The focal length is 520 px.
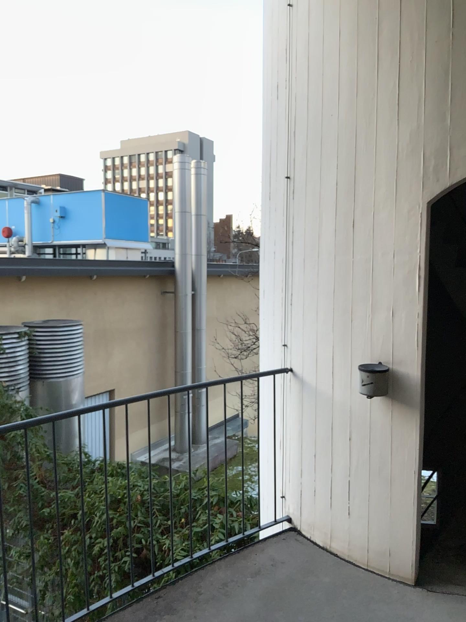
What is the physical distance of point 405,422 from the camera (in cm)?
273

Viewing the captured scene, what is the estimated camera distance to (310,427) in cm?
313

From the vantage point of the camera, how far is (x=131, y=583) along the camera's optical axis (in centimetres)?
261

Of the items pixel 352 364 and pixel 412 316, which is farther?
pixel 352 364

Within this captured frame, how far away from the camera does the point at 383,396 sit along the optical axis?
272 cm

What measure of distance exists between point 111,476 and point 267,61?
9.03ft

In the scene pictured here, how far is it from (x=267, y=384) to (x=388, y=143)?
1.71 meters

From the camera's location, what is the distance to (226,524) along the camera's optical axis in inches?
119

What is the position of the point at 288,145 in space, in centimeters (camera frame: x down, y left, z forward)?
(-100, -36, 328)

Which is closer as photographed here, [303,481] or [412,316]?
[412,316]

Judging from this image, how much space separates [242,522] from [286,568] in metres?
0.37

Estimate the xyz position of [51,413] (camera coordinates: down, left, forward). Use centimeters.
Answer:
(48, 79, 227)

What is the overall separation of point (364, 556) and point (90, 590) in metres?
1.46

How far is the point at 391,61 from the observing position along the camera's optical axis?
2.65 m

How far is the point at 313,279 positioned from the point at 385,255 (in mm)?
499

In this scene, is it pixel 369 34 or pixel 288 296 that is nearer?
pixel 369 34

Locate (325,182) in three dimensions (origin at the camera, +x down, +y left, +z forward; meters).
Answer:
(-0.70, -0.53, 2.97)

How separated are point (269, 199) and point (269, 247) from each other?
33 centimetres

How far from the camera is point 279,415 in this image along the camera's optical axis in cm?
339

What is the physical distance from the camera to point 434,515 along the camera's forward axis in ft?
11.6

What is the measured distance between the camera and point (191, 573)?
2.80 m

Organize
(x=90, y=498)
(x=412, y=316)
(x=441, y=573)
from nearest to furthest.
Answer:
(x=90, y=498) → (x=412, y=316) → (x=441, y=573)

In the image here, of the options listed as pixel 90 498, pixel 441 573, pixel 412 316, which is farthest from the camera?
pixel 441 573
